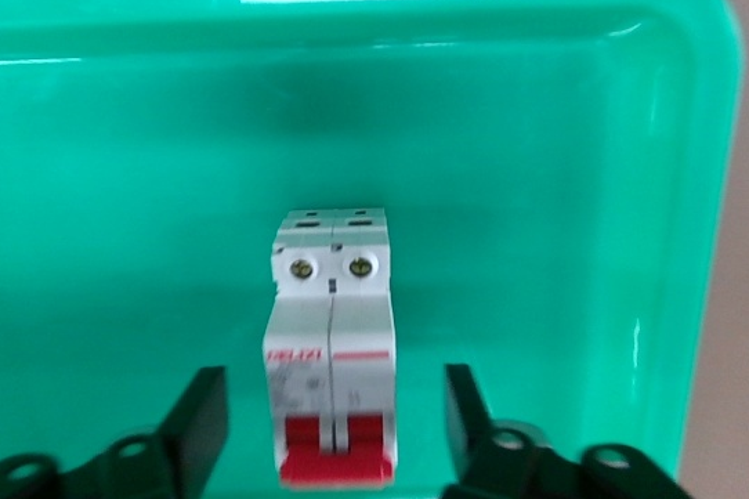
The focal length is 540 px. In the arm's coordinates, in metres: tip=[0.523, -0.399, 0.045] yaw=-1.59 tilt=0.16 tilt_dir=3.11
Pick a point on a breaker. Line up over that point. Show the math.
Breaker: pixel (328, 349)
Spot straight below the gripper: (334, 387)
Offset right in the image ≈ 0.000 m
Offset up in the image ≈ 0.022 m
Image right, in the arm's axes = (cos(yaw), sin(yaw)) = (cos(-1.59), sin(-1.59)) = (-0.019, -1.000)
Image up, in the arm's axes = (-sin(yaw), cos(yaw)) = (1.000, -0.019)
Move = offset right · image right + offset up · image up = 0.000 · (-0.019, -1.000) + 0.022 · (1.000, -0.019) = (0.022, 0.000) m
New position = tip + move = (0.523, -0.399) + (0.022, 0.000) = (0.545, -0.399) m
Distance to move = √(0.022² + 0.000²) = 0.022 m
Lined up already (within 0.02 m)? 0.022 ≥ 0.02, so no
